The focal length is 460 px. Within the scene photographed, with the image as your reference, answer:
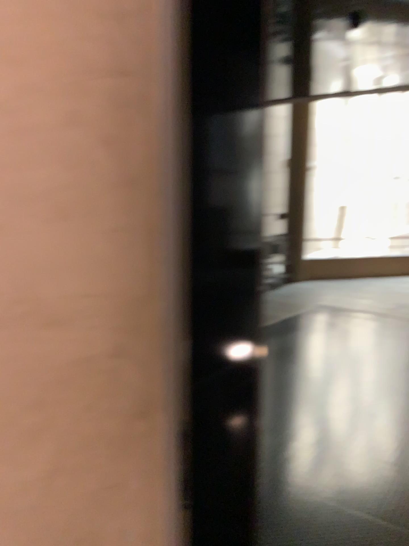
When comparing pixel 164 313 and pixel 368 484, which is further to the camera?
pixel 368 484

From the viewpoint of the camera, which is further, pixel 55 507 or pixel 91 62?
pixel 55 507

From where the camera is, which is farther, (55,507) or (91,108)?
(55,507)

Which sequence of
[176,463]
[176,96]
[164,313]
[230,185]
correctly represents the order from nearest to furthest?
[176,96]
[164,313]
[176,463]
[230,185]

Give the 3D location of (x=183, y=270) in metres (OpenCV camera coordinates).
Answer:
(-0.04, 0.00, 0.79)

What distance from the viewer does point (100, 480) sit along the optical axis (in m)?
0.75

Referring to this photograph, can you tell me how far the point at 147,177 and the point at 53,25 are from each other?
240 mm

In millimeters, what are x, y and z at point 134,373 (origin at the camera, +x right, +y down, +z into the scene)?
(-119, 169, 766)

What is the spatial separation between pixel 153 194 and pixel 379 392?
3.59m

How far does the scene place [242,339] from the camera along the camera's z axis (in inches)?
40.8

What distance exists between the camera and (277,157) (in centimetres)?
105

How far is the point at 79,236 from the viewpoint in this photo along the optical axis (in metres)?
0.67

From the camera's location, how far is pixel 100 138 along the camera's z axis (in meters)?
0.67

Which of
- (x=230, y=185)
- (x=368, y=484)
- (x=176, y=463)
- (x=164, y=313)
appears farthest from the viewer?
(x=368, y=484)

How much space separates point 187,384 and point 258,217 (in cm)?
40

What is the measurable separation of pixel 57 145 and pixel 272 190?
551 mm

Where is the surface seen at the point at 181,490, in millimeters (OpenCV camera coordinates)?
(-46, 415, 872)

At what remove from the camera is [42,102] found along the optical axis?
0.61 m

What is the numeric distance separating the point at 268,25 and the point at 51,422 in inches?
34.3

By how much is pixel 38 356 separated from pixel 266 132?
67cm

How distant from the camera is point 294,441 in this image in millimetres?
3066

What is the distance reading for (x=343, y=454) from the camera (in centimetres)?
290

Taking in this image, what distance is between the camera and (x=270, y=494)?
97.1 inches
